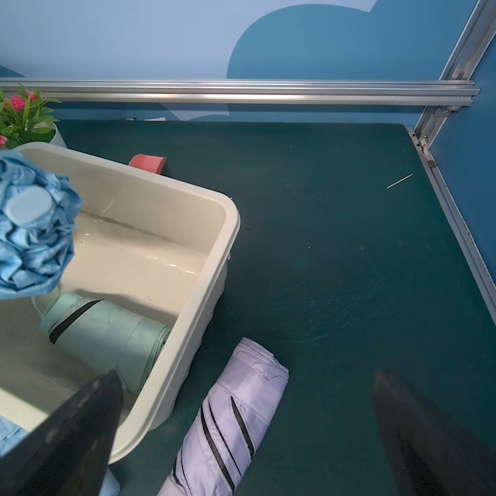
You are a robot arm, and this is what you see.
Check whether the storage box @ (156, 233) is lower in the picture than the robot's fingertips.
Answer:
No.
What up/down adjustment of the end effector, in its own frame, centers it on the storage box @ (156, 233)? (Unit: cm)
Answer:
Down: 7.2 centimetres.
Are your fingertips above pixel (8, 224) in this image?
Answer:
No.
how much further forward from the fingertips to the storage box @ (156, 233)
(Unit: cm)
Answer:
26.7 centimetres.
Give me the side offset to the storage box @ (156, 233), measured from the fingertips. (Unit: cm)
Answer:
Left: 12.0 centimetres.
